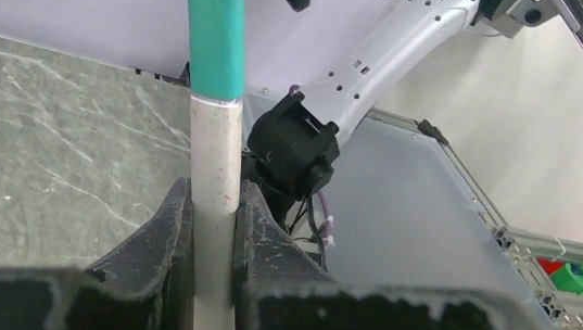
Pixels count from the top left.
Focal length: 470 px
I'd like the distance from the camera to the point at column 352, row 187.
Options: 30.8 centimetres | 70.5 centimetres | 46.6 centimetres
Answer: 70.5 centimetres
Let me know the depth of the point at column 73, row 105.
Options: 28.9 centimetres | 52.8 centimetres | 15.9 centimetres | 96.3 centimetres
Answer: 52.8 centimetres
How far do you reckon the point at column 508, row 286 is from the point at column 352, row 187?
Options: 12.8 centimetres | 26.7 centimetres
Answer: 26.7 centimetres
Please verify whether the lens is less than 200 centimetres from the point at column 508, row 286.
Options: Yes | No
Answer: Yes
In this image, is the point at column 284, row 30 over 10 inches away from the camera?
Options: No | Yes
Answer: Yes
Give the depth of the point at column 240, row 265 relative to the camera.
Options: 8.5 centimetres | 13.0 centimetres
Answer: 8.5 centimetres
